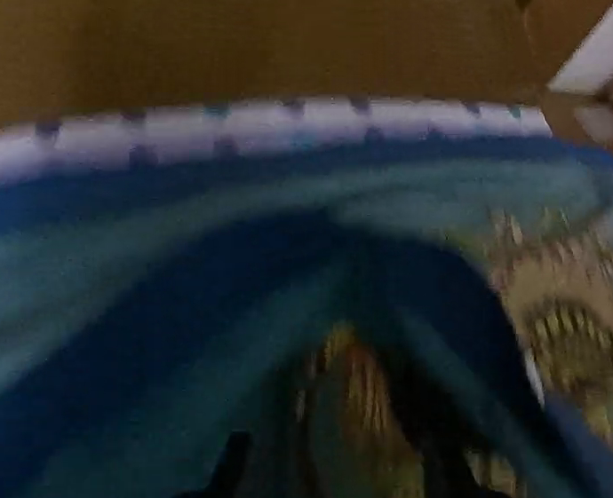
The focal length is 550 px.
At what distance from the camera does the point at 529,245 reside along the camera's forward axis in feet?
0.96

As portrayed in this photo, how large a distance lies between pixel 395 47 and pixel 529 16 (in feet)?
0.33

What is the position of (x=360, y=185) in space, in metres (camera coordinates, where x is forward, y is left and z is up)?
(0.269, -0.026, 0.031)

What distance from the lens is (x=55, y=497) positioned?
0.15 metres

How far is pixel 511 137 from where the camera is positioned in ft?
1.13

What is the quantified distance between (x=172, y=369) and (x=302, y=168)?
12.0cm

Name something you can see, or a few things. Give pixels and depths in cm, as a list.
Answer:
- blue patterned cloth (132, 276): 20.5 cm

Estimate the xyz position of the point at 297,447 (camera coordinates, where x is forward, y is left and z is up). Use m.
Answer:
(0.183, 0.004, -0.070)

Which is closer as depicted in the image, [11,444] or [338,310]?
[11,444]

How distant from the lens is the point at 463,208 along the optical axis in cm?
28.9

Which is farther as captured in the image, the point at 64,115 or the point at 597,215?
the point at 597,215

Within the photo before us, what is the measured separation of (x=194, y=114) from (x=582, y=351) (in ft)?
0.77

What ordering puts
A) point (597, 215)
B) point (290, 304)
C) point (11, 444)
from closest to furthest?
1. point (11, 444)
2. point (290, 304)
3. point (597, 215)

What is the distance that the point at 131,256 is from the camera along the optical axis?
210 mm

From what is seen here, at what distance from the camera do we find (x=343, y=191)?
262 millimetres

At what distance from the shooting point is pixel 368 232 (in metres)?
0.25

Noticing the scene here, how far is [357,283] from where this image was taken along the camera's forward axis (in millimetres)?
228

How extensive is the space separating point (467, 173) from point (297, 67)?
0.12 m
